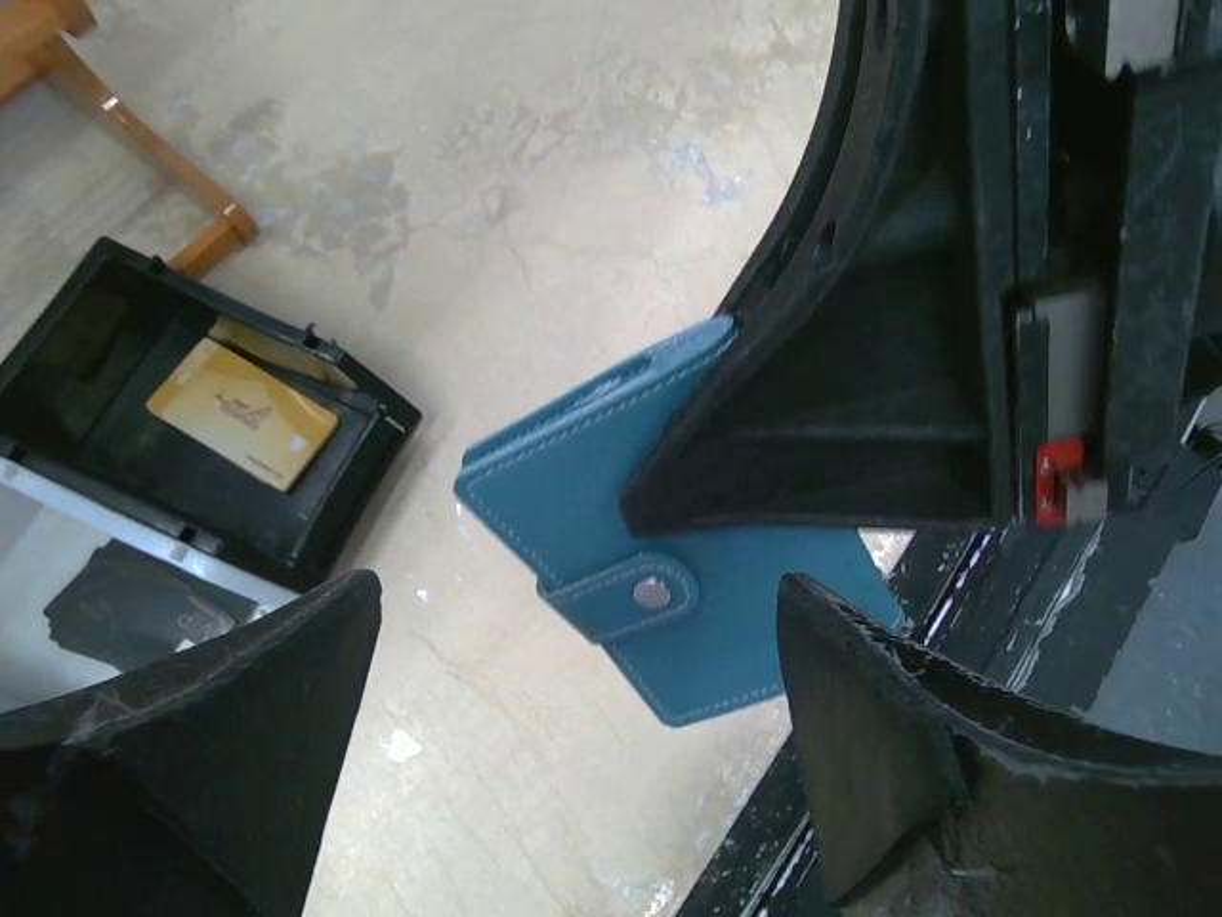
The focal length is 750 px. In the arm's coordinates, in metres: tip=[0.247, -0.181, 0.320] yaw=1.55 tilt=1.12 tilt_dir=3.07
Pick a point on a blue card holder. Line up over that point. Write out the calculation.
Blue card holder: pixel (680, 606)
Going straight down, the gripper lands at: (569, 611)
Offset right in the image ≈ 0.029 m
Offset up in the image ≈ 0.001 m
Image right, in the arm's axes = (cos(yaw), sin(yaw)) = (cos(1.55), sin(1.55)) = (0.021, 1.000)
Image up, in the arm's axes = (-sin(yaw), cos(yaw)) = (-1.000, 0.021)
Move = offset right · image right + offset up · image up = 0.029 · (0.021, 1.000) + 0.001 · (-1.000, 0.021) = (0.000, 0.029) m
Target = tip + move = (0.247, -0.181) + (0.000, 0.029) = (0.247, -0.152) m
Length of the move = √(0.000² + 0.029²) = 0.029 m
Already lined up (within 0.02 m)? 0.029 ≥ 0.02, so no
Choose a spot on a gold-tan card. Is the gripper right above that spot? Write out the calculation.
Gold-tan card: pixel (235, 409)
Going straight down, the gripper lands at: (569, 611)
Offset right in the image ≈ -0.189 m
Offset up in the image ≈ 0.136 m
Image right, in the arm's axes = (cos(yaw), sin(yaw)) = (cos(1.55), sin(1.55)) = (0.021, 1.000)
Image up, in the arm's axes = (-sin(yaw), cos(yaw)) = (-1.000, 0.021)
Move = offset right · image right + offset up · image up = -0.189 · (0.021, 1.000) + 0.136 · (-1.000, 0.021) = (-0.140, -0.186) m
Target = tip + move = (0.247, -0.181) + (-0.140, -0.186) = (0.107, -0.367) m
Length of the move = √((-0.140)² + (-0.186)²) = 0.233 m
Lined up (within 0.02 m)? 0.233 ≥ 0.02, so no
